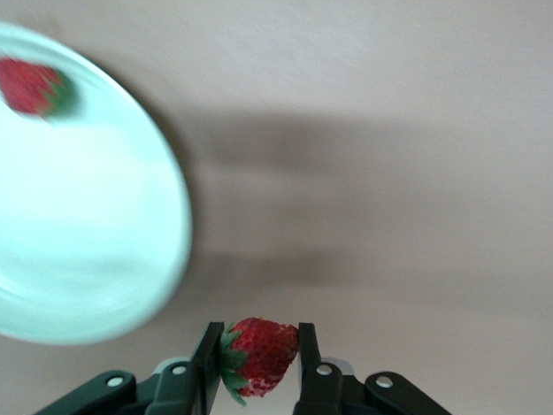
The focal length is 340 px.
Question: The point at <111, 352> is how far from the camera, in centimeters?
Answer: approx. 27.7 centimeters

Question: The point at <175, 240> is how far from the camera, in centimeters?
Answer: approx. 22.3 centimeters

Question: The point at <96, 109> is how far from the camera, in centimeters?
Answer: approx. 20.8 centimeters

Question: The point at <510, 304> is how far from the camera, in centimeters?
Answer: approx. 25.6 centimeters

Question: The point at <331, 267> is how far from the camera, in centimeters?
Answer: approx. 24.8 centimeters

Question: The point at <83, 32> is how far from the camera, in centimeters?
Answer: approx. 20.1 centimeters

